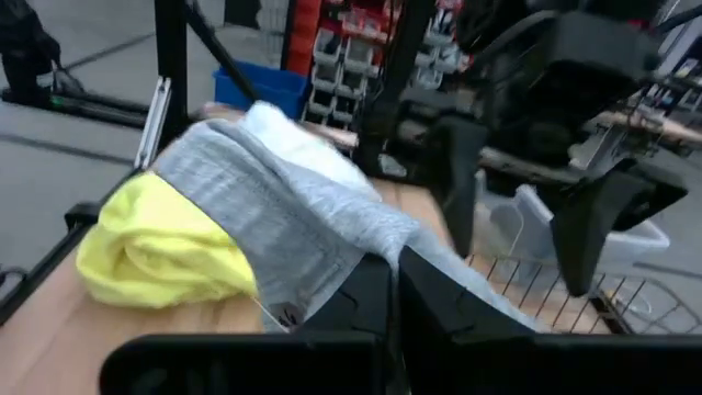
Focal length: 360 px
Along the viewing direction, how far away is the surface at (580,209)?

0.2 m

Depth to the surface at (109,153), please.

1.9 m

From where the camera stands, is the surface at (26,241) or the surface at (343,66) closer?

the surface at (26,241)

I need to know which is nearer the camera, the surface at (92,71) or the surface at (409,379).

the surface at (409,379)

